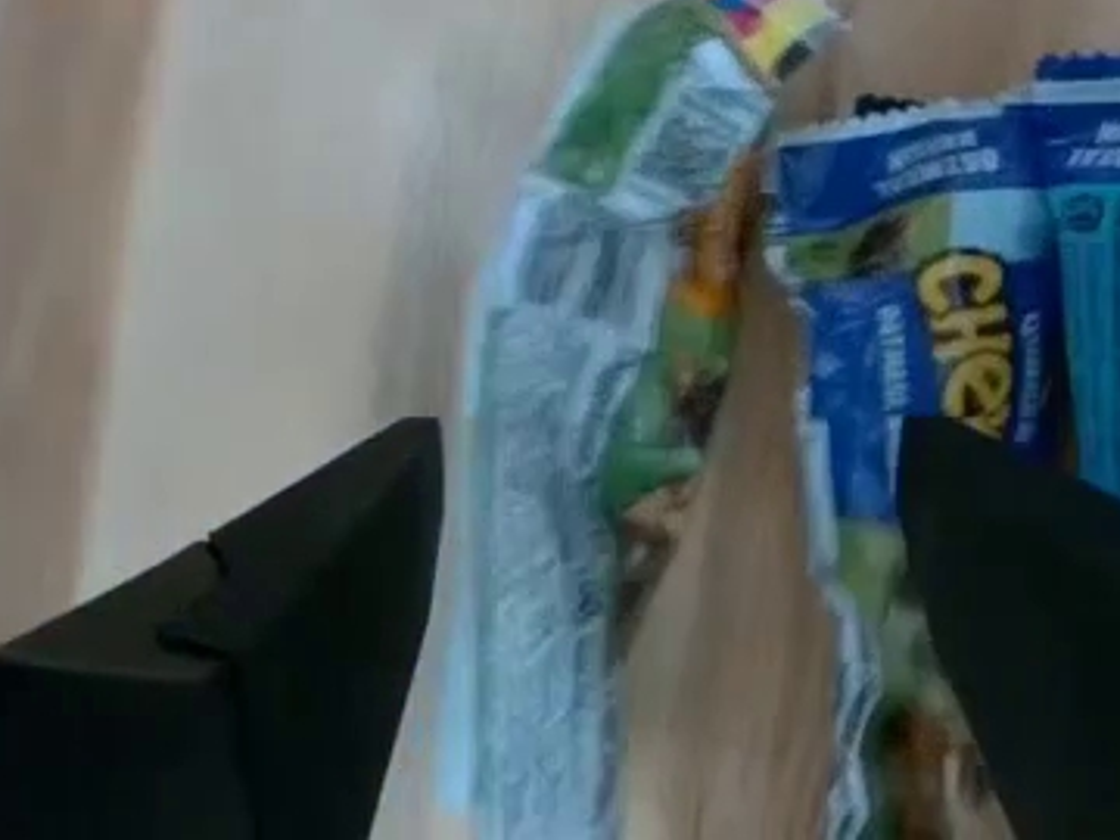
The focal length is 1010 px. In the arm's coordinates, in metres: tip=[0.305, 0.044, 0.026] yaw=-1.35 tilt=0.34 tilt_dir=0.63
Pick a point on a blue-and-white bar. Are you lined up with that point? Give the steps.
Blue-and-white bar: pixel (922, 356)
Where the gripper would land: (690, 420)
Gap right in the picture ≈ 0.029 m
Gap up in the picture ≈ 0.010 m
Picture right, in the arm's axes = (cos(yaw), sin(yaw)) = (cos(-1.35), sin(-1.35)) = (0.219, -0.976)
Picture up, in the arm's axes = (-sin(yaw), cos(yaw)) = (0.976, 0.219)
Move = gap right * picture right + gap up * picture up = 0.029 * (0.219, -0.976) + 0.010 * (0.976, 0.219) = (0.016, -0.026) m
New position = tip + move = (0.305, 0.044) + (0.016, -0.026) = (0.321, 0.018) m
Length of the move = sqrt(0.016^2 + (-0.026)^2) = 0.031 m
Lined up (within 0.02 m)? 0.031 >= 0.02, so no
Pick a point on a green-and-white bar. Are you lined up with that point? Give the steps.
Green-and-white bar: pixel (595, 312)
Where the gripper would land: (690, 420)
Gap right in the picture ≈ -0.012 m
Gap up in the picture ≈ 0.016 m
Picture right, in the arm's axes = (cos(yaw), sin(yaw)) = (cos(-1.35), sin(-1.35)) = (0.219, -0.976)
Picture up, in the arm's axes = (-sin(yaw), cos(yaw)) = (0.976, 0.219)
Move = gap right * picture right + gap up * picture up = -0.012 * (0.219, -0.976) + 0.016 * (0.976, 0.219) = (0.013, 0.015) m
New position = tip + move = (0.305, 0.044) + (0.013, 0.015) = (0.318, 0.059) m
Length of the move = sqrt(0.013^2 + 0.015^2) = 0.01985 m
Lined up (within 0.02 m)? 0.01985 < 0.02, so yes
